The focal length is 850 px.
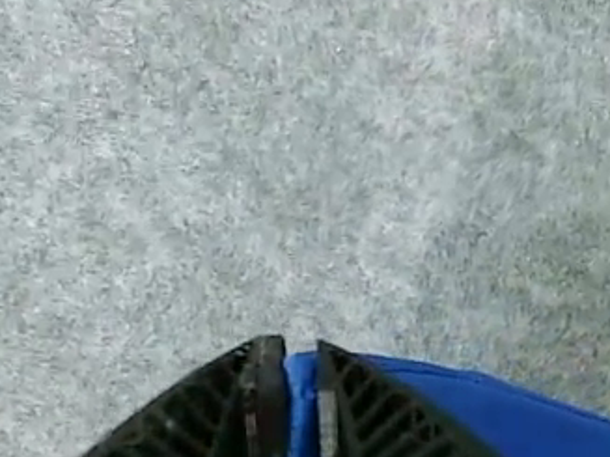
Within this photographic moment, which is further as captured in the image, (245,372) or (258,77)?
(258,77)

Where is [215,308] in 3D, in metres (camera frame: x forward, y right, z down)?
(0.247, -0.026, 0.023)

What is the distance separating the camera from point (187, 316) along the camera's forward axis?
0.248m

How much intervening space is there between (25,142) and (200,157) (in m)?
0.053

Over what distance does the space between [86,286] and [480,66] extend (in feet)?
0.432

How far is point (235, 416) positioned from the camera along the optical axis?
11.7 cm

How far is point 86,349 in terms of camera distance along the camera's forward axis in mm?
251

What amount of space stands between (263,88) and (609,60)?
0.327 ft

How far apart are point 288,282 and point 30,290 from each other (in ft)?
0.250

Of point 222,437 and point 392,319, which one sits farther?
point 392,319

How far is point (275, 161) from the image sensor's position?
9.76 inches

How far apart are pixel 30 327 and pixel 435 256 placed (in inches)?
4.74

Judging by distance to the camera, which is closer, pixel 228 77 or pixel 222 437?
pixel 222 437

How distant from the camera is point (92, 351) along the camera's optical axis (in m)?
0.251

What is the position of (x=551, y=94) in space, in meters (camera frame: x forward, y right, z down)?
(0.242, 0.071, -0.039)

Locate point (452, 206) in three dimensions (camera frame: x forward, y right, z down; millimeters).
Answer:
(243, 42, -6)

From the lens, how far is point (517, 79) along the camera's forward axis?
0.797 ft

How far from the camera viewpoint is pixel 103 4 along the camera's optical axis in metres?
0.255

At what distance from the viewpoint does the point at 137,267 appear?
0.250 m

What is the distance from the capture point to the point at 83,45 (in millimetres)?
255

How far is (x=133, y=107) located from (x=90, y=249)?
0.044 metres
